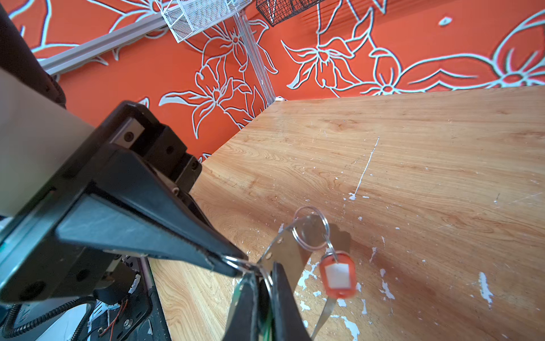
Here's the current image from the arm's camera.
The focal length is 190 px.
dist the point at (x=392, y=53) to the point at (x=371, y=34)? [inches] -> My estimate is 3.0 in.
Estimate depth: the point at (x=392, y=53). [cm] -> It's roughly 51.1 cm from the lens.
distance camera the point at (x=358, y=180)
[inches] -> I'd say 14.4 in.
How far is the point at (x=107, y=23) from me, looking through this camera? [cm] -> 55.2 cm, roughly.
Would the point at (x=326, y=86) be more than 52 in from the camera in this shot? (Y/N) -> N
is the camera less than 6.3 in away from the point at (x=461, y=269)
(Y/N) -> N
